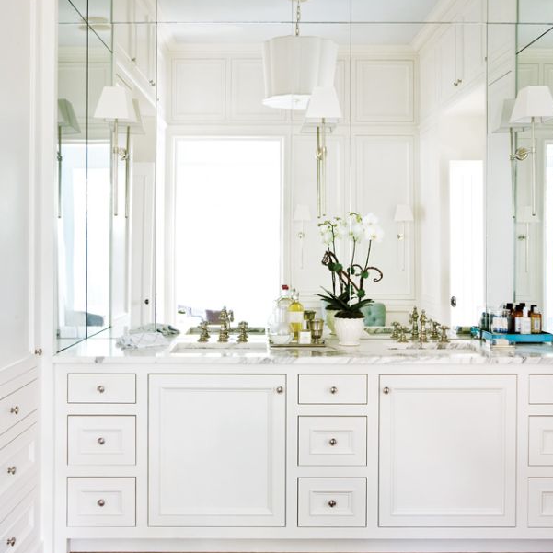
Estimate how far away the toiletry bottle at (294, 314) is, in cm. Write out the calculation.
Edges: (294, 291), (294, 342)
Actual size ≈ 23.0 cm
Size in pixels = 342 - 291 = 51 px
Focal length ≈ 740 px
Distance = focal length · actual size / size in pixels = 740 · 23.0 / 51 = 333.7 cm
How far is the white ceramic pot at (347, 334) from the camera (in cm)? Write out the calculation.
Edges: (348, 318), (348, 347)
Actual size ≈ 13.0 cm
Size in pixels = 347 - 318 = 29 px
Distance = focal length · actual size / size in pixels = 740 · 13.0 / 29 = 331.7 cm
